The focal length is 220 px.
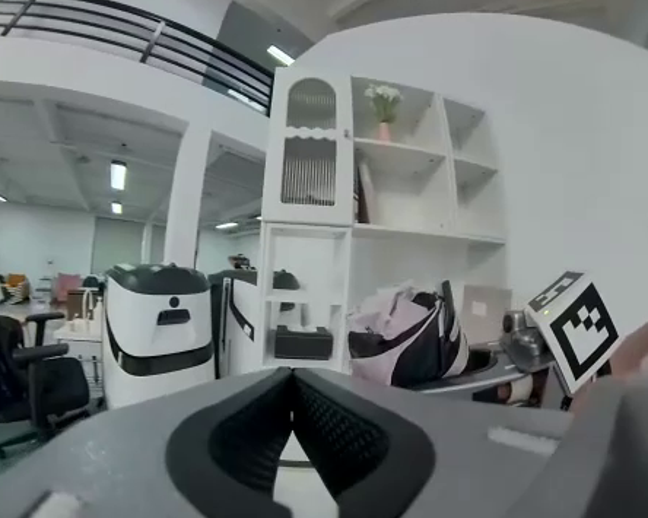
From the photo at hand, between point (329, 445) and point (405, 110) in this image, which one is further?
point (405, 110)

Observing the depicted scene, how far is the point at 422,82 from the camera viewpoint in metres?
1.216

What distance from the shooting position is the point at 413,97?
86.1 cm

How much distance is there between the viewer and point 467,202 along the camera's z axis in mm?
1046

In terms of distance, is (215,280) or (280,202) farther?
(215,280)

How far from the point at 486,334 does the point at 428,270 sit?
0.436m

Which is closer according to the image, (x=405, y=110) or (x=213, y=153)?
(x=405, y=110)

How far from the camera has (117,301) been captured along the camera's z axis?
2.433ft

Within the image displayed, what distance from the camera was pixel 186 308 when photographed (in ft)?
3.047

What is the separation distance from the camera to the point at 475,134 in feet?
3.182

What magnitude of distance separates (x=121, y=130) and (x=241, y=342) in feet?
8.973

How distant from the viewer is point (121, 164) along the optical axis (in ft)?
6.435

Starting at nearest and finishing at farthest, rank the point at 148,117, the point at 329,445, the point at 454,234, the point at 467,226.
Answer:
the point at 329,445, the point at 454,234, the point at 467,226, the point at 148,117

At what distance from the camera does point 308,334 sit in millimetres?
793

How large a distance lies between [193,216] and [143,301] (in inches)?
42.31

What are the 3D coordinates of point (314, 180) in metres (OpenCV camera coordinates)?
(-0.028, -0.266, 0.723)

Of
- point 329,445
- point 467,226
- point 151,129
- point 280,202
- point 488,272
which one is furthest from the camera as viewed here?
point 151,129

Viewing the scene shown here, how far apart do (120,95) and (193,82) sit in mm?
709

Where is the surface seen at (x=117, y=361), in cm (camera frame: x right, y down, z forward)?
(-93.7, 48.3, 69.2)

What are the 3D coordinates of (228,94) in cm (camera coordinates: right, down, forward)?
(-103.5, -194.5, 206.3)

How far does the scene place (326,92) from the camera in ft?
2.445

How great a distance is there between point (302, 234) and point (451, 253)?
0.805 metres

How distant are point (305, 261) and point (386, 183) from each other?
3.290 ft
